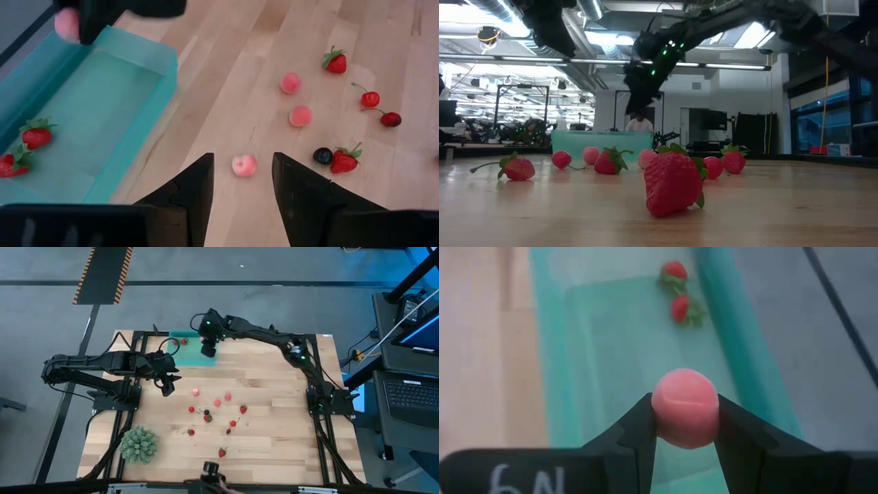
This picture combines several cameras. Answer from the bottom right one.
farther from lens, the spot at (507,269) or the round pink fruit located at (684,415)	the spot at (507,269)
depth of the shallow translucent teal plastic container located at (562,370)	9.0 in
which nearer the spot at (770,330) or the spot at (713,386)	the spot at (713,386)
